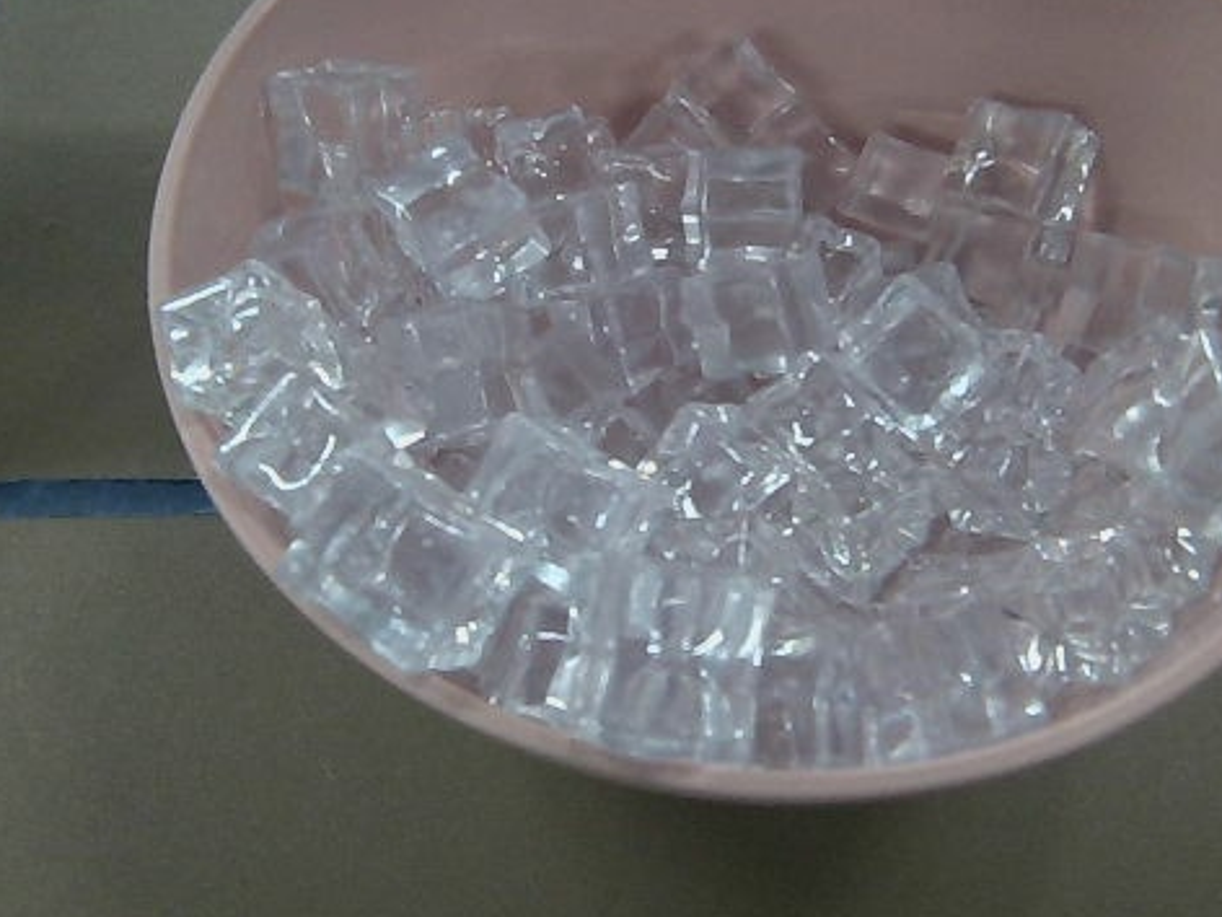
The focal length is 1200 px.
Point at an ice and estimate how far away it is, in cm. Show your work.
Location: (744, 203)
Edges: (684, 207), (801, 207)
Apparent span = 801 − 684 = 117 px
Real span ≈ 2.5 cm
Depth = focal length × real span / apparent span = 1200 × 2.5 / 117 = 25.6 cm
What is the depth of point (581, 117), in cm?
25.9
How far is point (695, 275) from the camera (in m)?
0.244
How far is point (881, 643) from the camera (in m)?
0.184
